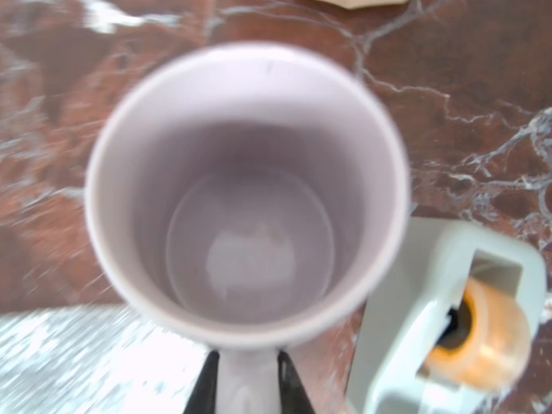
Input: To drag the tape roll away from the centre of the photo, which way should it be pulled, left or right?
Output: right
Input: Would the centre of the photo get closer to the tape roll if the tape roll were nudged slightly rightward?
Output: no
Input: Which side edge of the image is the bubble wrap seen at (78,376) close to, left or right?
Output: left
